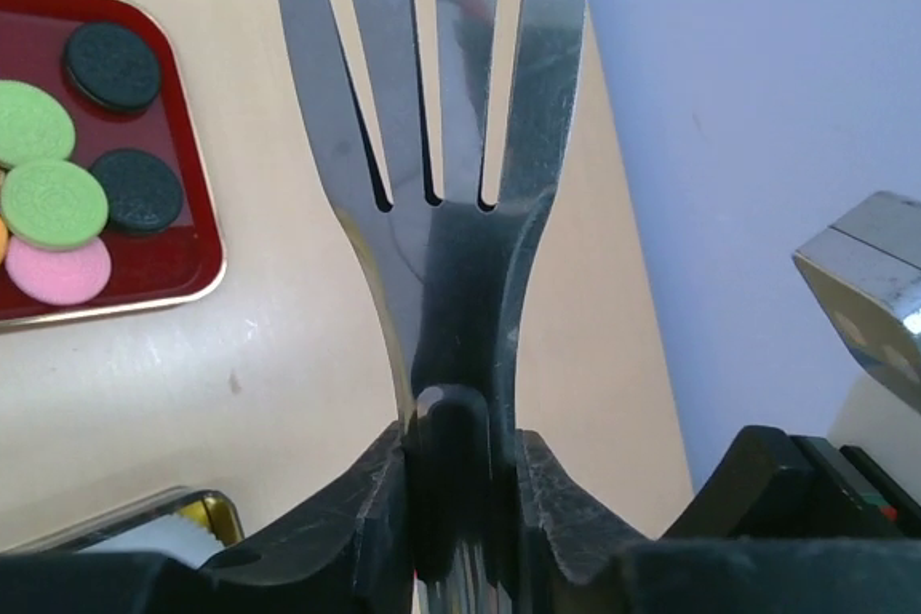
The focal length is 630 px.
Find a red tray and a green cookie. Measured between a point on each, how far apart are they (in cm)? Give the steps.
Red tray: at (24, 21), depth ≈ 31.7 cm
Green cookie: at (24, 125), depth ≈ 30.6 cm
Offset in the image plane ≈ 5.8 cm
Depth offset = 31.7 - 30.6 = 1.1 cm
Straight-line distance = √(offset in the image plane² + depth offset²) = √(5.8² + 1.1²) = 5.9 cm
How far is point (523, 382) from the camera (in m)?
0.54
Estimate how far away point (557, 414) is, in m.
0.57
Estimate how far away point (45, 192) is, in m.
0.30
